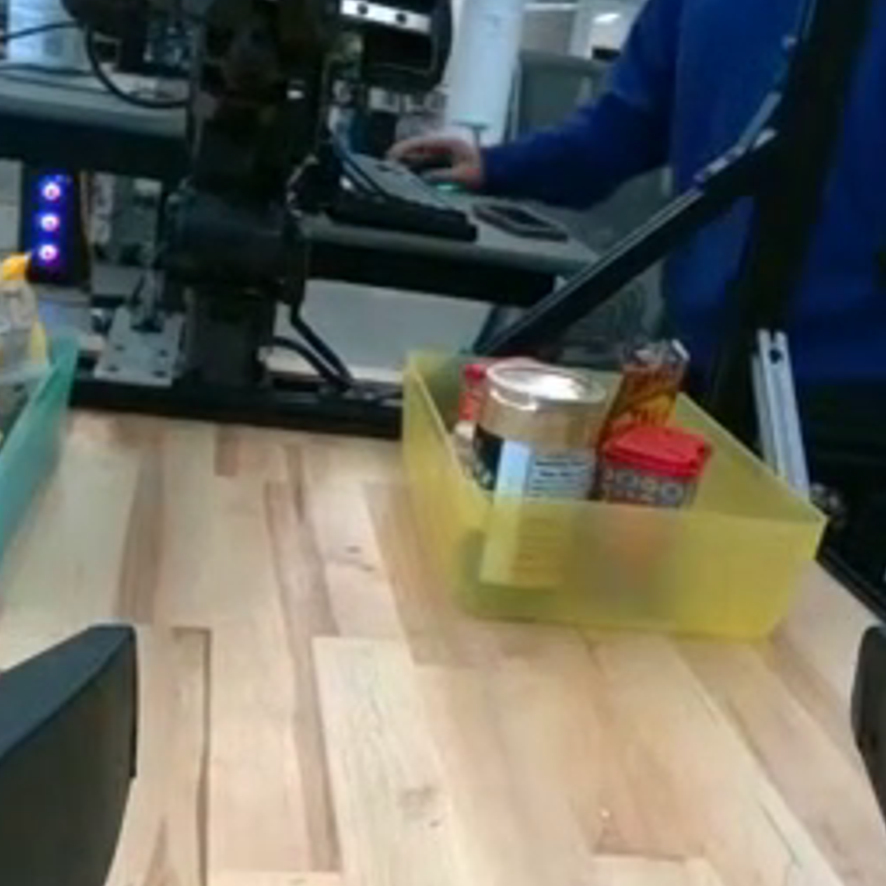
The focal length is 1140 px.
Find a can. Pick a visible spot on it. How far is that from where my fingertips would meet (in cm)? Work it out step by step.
Where the fingertips would meet: pixel (511, 672), depth ≈ 11.0 cm
Can: pixel (541, 425), depth ≈ 51.6 cm
Ahead = object depth - fingertip depth = 51.6 - 11.0 = 40.6 cm
Right of the fingertips ≈ 5.1 cm
Down from the fingertips ≈ -4.1 cm
Total distance = √(ahead² + right² + down²) = √(40.6² + 5.1² + (-4.1)²) = 41.1 cm
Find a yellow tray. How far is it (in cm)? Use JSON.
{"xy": [695, 569], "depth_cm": 54.7}
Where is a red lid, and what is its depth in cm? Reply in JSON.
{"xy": [656, 446], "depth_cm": 56.9}
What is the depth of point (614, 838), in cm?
40.2
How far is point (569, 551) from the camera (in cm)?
53.5
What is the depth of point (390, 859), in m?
0.37
